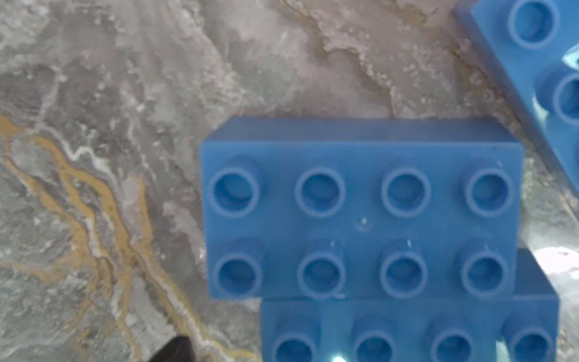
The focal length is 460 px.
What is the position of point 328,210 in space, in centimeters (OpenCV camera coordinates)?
(0.8, 0.5, 8.9)

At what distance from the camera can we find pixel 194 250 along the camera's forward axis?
124 millimetres

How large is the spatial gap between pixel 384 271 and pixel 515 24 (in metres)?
0.051

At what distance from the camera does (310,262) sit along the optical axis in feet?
0.308

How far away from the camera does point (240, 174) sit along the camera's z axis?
0.089 metres

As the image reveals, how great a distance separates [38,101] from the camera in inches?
4.64

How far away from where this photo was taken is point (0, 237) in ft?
0.430

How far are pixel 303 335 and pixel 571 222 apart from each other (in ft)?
0.226

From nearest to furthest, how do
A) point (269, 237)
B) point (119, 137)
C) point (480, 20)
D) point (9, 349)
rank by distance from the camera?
point (480, 20)
point (269, 237)
point (119, 137)
point (9, 349)

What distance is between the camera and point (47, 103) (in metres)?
0.118

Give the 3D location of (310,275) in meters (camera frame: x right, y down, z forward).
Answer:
(0.005, 0.017, 0.097)

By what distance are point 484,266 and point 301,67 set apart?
5.6 centimetres

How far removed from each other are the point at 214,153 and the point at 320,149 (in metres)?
0.020

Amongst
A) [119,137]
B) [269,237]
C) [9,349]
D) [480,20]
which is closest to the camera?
[480,20]

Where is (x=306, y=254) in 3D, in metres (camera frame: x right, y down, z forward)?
(0.004, 0.013, 0.093)

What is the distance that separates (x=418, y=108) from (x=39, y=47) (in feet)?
0.281

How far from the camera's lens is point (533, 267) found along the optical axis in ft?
0.338

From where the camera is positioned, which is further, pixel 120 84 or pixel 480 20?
pixel 120 84

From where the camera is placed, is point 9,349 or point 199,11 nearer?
point 199,11

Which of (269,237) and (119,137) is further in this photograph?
(119,137)

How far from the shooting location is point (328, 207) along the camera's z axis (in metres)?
0.090

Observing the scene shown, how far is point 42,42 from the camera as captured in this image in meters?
0.113

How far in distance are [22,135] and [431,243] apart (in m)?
0.095
